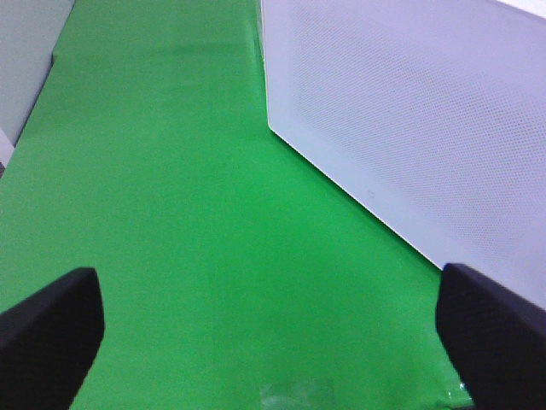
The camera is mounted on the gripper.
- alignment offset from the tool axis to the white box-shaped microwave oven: right by 0.112 meters, up by 0.019 meters
